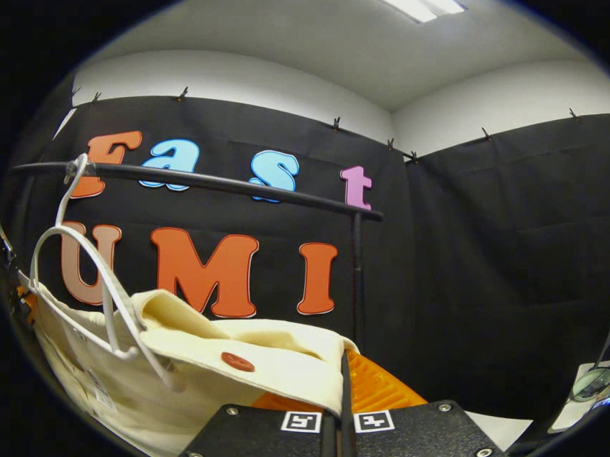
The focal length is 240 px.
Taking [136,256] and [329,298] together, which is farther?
[329,298]

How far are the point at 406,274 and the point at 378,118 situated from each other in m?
2.505

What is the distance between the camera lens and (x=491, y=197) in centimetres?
87.8

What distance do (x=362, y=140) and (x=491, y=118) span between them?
1.498m

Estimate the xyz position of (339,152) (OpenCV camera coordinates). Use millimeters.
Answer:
(169, -446, 1116)

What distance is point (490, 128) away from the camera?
1.384 metres

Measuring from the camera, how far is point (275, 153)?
93.6 centimetres

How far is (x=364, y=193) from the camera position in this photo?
1.103 meters

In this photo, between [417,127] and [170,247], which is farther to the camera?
[417,127]

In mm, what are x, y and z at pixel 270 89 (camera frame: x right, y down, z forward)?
(-410, -1662, 1987)

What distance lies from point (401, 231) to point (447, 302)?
50.6 centimetres

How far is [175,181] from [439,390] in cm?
142.4

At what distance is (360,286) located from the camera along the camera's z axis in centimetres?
33.6

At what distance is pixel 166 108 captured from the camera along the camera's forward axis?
76.7 cm

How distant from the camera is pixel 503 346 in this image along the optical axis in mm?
624

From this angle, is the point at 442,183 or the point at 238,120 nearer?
the point at 238,120

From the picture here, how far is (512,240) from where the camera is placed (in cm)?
74.0

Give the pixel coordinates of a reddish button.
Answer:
(237,361)

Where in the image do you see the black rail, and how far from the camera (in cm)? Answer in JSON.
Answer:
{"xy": [196, 182], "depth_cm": 22.9}
